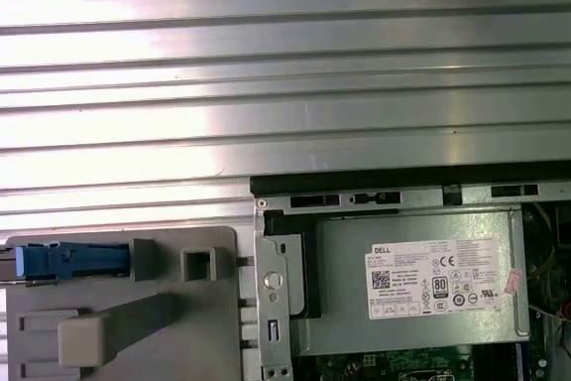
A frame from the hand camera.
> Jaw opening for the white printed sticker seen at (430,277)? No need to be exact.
Maybe 0.04m.
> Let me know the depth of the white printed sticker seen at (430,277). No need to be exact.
Its depth is about 0.22m.
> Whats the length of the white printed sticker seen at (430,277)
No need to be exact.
Roughly 0.08m.
